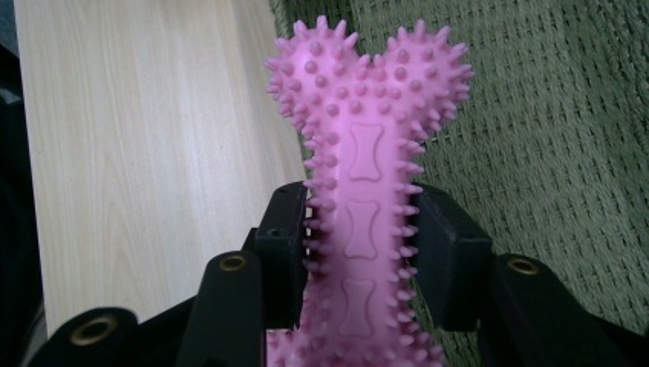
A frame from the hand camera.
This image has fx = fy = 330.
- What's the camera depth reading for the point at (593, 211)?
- It's 257 mm away.
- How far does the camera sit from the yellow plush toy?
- I can't tell, because I don't see any yellow plush toy.
